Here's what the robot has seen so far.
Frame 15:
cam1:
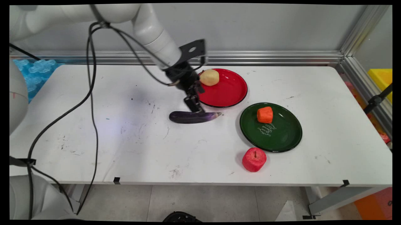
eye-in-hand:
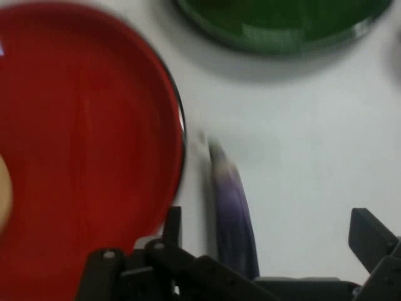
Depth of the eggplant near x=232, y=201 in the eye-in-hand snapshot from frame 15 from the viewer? Roughly 28.3 centimetres.
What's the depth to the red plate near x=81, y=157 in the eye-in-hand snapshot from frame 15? Roughly 32.5 centimetres.
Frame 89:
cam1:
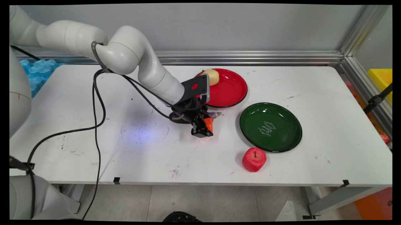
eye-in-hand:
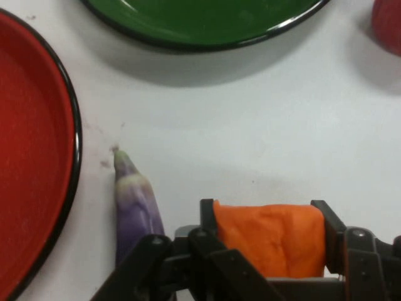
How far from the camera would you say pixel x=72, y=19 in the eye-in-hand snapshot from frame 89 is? Roughly 29.0 centimetres.
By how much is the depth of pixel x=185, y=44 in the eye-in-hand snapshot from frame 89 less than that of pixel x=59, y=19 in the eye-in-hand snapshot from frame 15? 7.2 centimetres.
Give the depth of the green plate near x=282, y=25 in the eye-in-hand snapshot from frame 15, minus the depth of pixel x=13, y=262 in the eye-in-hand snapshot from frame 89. 10.0 centimetres.
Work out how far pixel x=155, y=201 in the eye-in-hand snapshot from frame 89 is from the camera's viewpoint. Roughly 23.3 centimetres.
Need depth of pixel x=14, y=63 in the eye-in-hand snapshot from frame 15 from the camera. Roughly 33.9 centimetres.
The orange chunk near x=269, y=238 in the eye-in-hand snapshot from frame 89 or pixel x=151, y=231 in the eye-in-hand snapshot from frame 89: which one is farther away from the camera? Pixel x=151, y=231 in the eye-in-hand snapshot from frame 89.
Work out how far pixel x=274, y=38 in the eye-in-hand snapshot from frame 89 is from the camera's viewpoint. Roughly 27.4 centimetres.
